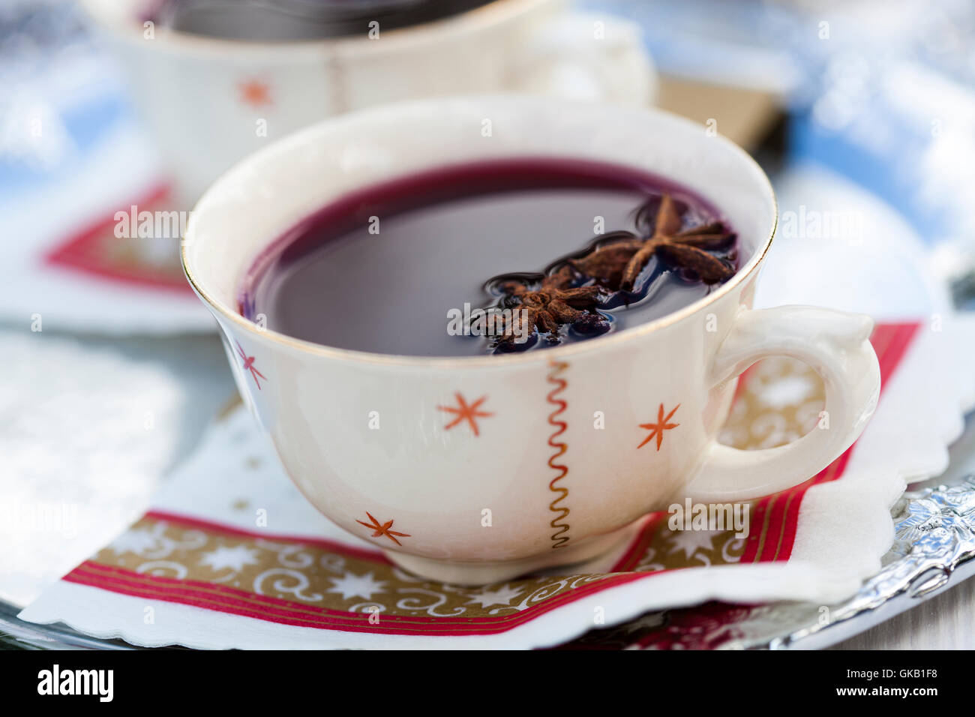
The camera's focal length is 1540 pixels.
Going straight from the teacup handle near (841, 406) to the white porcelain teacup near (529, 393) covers 2 in.
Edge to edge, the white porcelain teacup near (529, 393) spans 3 in.
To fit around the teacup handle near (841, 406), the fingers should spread 1 in.
